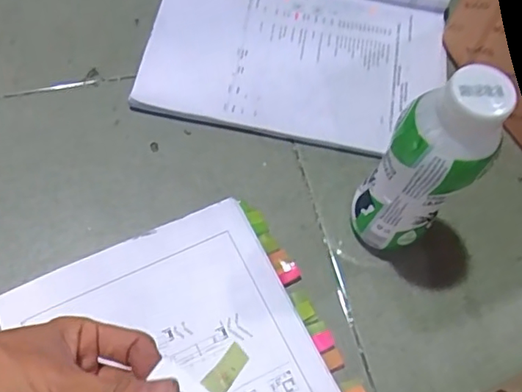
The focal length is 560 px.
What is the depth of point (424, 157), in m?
0.378
